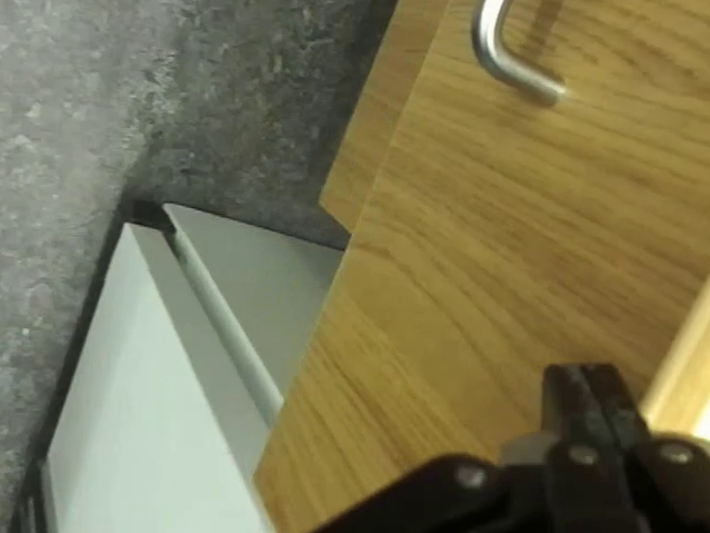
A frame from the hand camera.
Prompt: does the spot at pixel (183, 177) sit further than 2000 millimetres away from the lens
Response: no

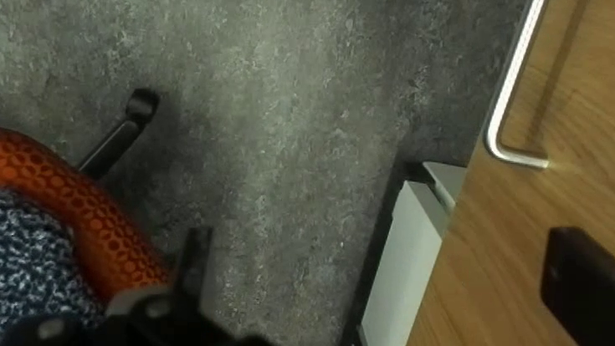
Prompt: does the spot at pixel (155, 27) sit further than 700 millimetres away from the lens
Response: yes

